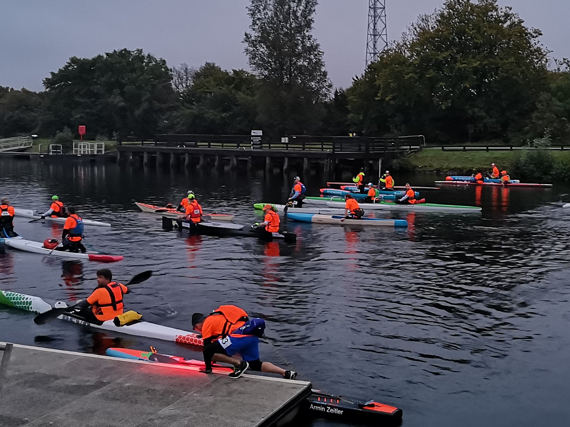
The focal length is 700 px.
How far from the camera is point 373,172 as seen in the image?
188ft

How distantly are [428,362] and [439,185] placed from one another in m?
35.1

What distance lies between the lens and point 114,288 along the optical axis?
16007 millimetres

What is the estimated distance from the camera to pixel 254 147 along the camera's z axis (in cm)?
6675

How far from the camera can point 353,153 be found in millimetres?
56089

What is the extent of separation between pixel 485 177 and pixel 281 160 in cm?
2044

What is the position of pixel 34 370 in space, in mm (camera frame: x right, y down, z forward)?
(-4443, 2786, 13376)

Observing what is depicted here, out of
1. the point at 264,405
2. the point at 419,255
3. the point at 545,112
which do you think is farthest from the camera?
the point at 545,112

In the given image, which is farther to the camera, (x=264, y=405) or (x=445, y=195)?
(x=445, y=195)

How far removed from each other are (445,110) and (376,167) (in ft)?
45.4

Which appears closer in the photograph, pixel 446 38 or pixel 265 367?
pixel 265 367

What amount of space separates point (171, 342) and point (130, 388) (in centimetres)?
344

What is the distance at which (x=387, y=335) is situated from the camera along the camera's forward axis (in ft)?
54.8

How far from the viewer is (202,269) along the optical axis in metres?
23.9

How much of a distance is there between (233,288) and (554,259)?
11437 millimetres

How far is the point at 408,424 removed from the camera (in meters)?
12.2

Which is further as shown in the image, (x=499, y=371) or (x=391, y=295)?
(x=391, y=295)

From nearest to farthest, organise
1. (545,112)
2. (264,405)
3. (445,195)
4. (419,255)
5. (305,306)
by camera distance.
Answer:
1. (264,405)
2. (305,306)
3. (419,255)
4. (445,195)
5. (545,112)

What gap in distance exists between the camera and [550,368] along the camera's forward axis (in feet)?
47.6

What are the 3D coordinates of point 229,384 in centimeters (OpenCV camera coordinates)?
(-91, 290, 1240)

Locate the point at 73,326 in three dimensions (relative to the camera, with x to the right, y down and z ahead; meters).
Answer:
(-5.00, 2.66, 17.61)

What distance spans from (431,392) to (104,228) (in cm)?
2219

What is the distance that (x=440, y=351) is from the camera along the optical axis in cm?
1553
